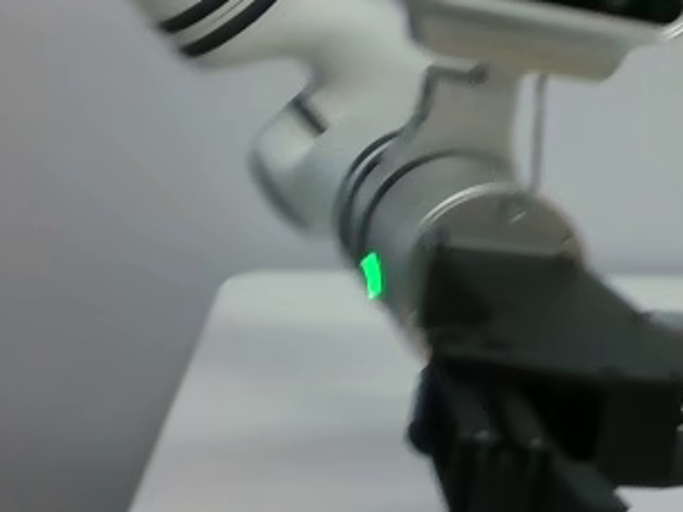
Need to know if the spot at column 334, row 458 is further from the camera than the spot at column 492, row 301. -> yes
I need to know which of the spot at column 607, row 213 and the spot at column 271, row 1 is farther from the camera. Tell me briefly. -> The spot at column 607, row 213 is further.
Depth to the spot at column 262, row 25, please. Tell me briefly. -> It's roughly 53.6 centimetres from the lens.
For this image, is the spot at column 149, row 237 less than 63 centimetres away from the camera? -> no
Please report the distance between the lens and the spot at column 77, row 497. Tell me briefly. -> The camera is 95.4 centimetres from the spot at column 77, row 497.
